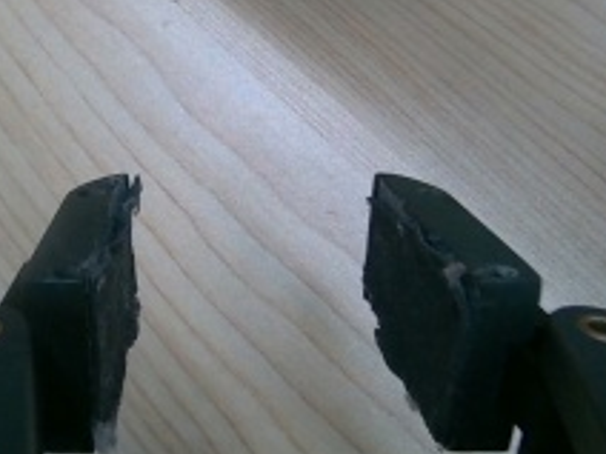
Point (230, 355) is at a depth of 150 millimeters.
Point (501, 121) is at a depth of 165 millimeters.
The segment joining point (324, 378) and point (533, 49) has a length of 100 millimeters.
